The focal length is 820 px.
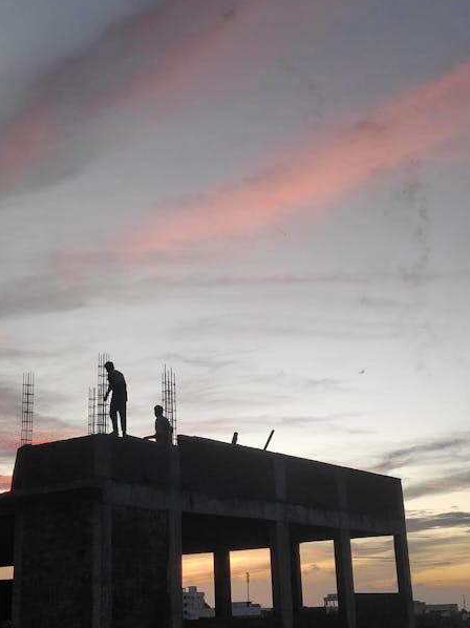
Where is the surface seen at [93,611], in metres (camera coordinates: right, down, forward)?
(-3.23, 6.81, 18.81)

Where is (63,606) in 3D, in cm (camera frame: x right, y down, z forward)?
(-405, 691, 1940)

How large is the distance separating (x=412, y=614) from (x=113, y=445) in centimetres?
1726

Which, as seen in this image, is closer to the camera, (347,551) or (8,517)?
(8,517)

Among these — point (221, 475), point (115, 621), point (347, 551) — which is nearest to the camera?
point (115, 621)

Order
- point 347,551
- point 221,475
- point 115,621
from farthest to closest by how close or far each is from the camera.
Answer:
point 347,551
point 221,475
point 115,621

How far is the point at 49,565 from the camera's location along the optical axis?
19980mm

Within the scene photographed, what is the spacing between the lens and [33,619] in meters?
19.8

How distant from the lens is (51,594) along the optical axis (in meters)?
19.7

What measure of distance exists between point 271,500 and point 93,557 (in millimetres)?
7633

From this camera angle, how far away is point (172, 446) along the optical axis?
22.2m

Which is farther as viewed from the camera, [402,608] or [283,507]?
[402,608]

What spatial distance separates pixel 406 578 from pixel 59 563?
55.4ft

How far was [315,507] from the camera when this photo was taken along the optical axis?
27448mm

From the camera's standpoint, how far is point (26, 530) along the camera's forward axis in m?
20.7

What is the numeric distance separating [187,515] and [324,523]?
18.4 feet

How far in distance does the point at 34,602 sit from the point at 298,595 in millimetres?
14628

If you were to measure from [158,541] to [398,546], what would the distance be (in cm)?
1465

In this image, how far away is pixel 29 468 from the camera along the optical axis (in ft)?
68.6

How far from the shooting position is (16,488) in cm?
2092

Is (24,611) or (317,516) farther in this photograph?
(317,516)

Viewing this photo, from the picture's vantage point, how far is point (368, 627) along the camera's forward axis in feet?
95.3

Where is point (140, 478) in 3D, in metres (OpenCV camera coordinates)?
(-2.40, 4.16, 20.77)
